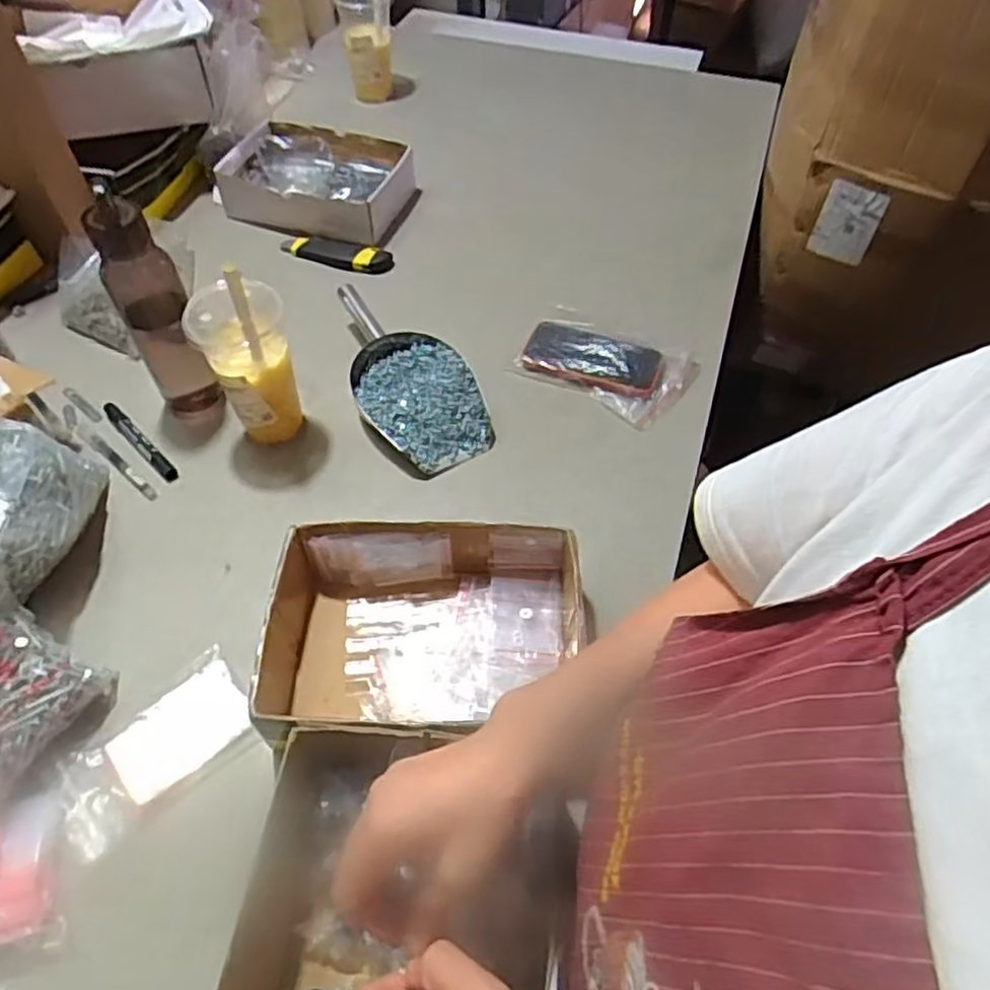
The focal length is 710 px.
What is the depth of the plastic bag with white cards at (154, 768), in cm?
58.2
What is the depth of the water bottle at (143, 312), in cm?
72.9
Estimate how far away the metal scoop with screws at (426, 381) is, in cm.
81.7
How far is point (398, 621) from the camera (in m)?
0.576
